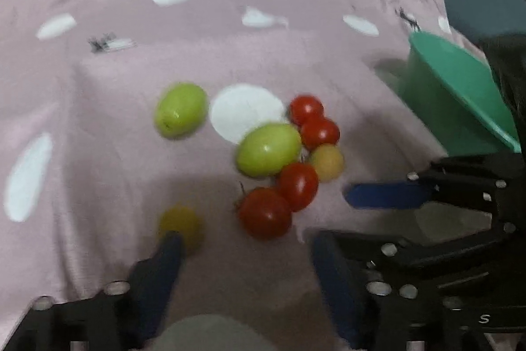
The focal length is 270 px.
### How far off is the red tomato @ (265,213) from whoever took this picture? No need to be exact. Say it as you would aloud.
fifteen centimetres

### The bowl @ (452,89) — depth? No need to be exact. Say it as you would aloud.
sixteen centimetres

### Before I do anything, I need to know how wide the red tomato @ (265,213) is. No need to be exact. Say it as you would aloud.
three centimetres

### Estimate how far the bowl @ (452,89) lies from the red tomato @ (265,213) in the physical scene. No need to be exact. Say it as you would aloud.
seventeen centimetres

